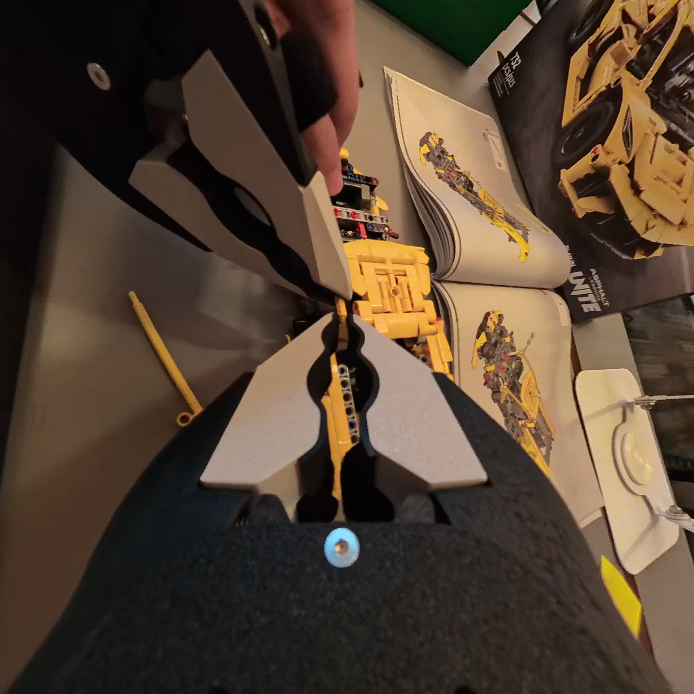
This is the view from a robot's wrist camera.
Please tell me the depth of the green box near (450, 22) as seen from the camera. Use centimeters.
36.7cm
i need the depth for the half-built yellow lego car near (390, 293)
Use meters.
0.174m
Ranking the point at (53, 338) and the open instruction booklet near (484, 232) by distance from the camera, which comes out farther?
the open instruction booklet near (484, 232)
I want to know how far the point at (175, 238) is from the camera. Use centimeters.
18.9cm
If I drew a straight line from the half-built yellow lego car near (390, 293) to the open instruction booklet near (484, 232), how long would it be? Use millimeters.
168mm
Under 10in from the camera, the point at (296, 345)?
yep
